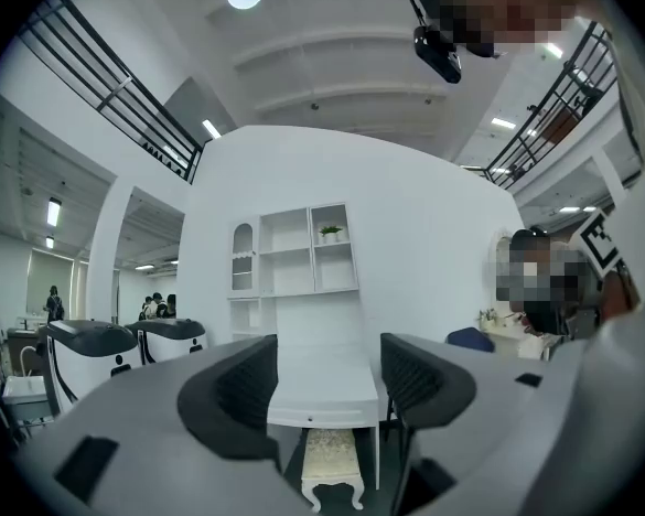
closest to lens, the spot at pixel (x=232, y=184) or the little potted plant seen at (x=329, y=232): The little potted plant seen at (x=329, y=232).
the little potted plant seen at (x=329, y=232) to the spot at pixel (x=232, y=184) dist: 1.44 metres.
distance camera to the spot at pixel (x=258, y=168): 1.76 metres.
camera-to-spot at pixel (x=218, y=186) distance: 1.82 metres.
distance from the spot at pixel (x=258, y=168) to the spot at pixel (x=457, y=193): 2.19 metres.
distance from camera to the spot at pixel (x=457, y=193): 1.31 metres.
farther of the spot at pixel (x=288, y=149) and the spot at pixel (x=221, y=111): The spot at pixel (x=221, y=111).
